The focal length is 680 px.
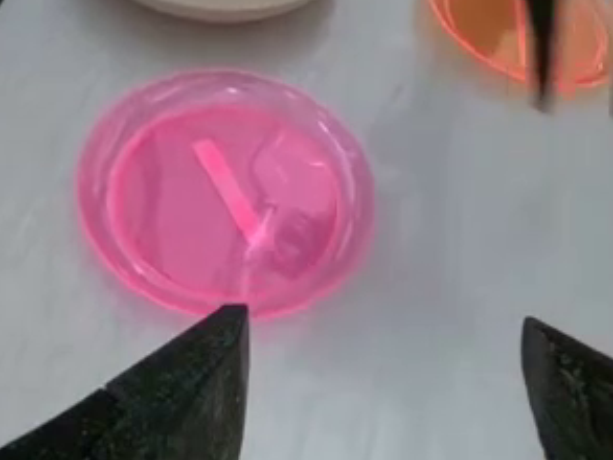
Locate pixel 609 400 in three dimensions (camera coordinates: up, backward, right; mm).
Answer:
(-20, -79, 35)

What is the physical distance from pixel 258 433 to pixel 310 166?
150 mm

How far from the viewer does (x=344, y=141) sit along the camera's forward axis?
392mm

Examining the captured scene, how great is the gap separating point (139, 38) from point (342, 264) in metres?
0.190

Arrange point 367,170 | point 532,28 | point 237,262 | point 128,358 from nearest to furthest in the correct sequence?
1. point 532,28
2. point 128,358
3. point 237,262
4. point 367,170

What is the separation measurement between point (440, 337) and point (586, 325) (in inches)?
3.33

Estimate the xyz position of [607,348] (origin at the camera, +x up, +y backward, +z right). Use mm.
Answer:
(-62, -359, 159)

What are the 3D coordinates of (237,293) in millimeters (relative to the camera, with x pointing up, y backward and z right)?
(-31, -335, -34)

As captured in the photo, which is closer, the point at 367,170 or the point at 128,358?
the point at 128,358

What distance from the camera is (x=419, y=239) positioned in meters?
0.373

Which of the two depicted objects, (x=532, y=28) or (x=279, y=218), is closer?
(x=532, y=28)

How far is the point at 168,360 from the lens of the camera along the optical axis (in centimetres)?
8.5

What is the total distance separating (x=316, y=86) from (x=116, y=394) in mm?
359

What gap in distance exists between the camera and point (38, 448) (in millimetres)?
64

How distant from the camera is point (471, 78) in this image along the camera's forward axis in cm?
44.4

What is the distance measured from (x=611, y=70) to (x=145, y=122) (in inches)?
12.46

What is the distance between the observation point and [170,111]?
37.9 cm

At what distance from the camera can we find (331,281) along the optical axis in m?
0.347

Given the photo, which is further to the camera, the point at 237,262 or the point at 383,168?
the point at 383,168

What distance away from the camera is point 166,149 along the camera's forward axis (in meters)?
0.369

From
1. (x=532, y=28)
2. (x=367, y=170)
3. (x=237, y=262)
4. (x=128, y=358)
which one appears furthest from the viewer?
(x=367, y=170)

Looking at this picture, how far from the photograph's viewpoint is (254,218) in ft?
1.177

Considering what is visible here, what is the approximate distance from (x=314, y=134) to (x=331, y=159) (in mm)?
19
